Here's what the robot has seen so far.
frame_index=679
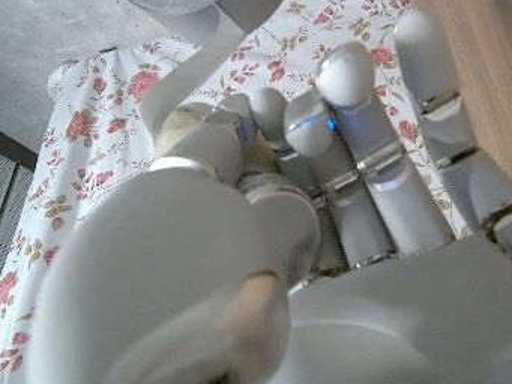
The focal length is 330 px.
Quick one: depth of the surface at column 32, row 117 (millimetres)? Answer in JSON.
{"answer_mm": 1412}
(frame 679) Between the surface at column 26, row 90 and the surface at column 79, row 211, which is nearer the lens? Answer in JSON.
{"answer": "surface at column 79, row 211"}
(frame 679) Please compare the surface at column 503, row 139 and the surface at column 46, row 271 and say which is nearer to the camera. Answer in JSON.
{"answer": "surface at column 503, row 139"}
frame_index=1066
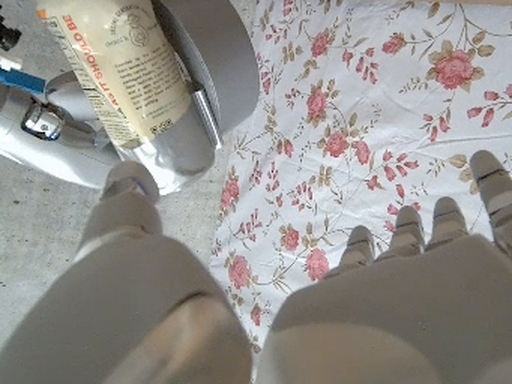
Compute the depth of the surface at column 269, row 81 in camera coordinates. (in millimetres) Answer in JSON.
{"answer_mm": 824}
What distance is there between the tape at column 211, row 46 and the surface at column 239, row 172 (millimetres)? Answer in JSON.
{"answer_mm": 660}
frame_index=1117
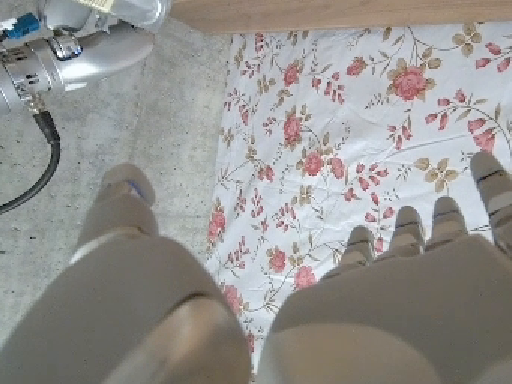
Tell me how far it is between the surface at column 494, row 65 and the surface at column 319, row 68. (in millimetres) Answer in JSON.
{"answer_mm": 345}
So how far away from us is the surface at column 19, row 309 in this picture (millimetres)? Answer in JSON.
{"answer_mm": 873}
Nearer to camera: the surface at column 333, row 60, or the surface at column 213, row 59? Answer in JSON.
{"answer": "surface at column 333, row 60"}
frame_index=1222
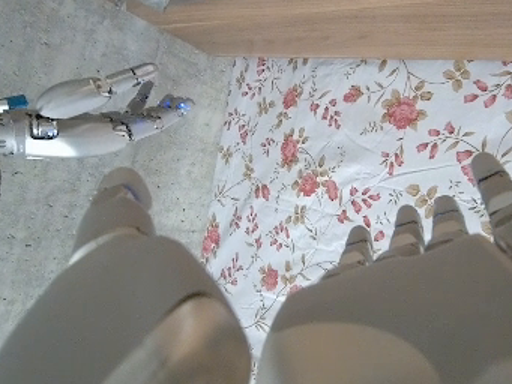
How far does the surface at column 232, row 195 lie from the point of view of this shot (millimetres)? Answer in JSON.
{"answer_mm": 937}
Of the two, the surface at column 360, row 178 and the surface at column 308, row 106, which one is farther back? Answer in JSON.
{"answer": "surface at column 308, row 106"}
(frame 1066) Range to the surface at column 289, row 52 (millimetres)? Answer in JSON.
{"answer_mm": 773}
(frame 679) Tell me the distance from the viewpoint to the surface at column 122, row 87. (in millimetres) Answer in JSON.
{"answer_mm": 843}
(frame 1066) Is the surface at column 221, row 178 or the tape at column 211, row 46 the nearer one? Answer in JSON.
{"answer": "tape at column 211, row 46"}
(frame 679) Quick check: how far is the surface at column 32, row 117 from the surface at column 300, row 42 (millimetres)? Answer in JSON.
{"answer_mm": 1163}
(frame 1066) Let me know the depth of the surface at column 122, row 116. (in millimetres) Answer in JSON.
{"answer_mm": 215}
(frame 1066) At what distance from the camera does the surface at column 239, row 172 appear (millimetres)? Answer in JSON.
{"answer_mm": 910}
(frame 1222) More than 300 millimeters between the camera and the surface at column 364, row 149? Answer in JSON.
{"answer": true}
